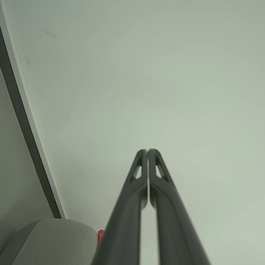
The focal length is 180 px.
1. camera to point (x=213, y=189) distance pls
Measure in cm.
78.9 cm
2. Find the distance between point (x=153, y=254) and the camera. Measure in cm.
98.8 cm
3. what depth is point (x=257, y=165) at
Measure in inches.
28.3 in
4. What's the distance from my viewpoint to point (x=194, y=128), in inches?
26.4 in
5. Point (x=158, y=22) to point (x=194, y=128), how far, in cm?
37.1 cm
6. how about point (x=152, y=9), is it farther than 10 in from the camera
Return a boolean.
true
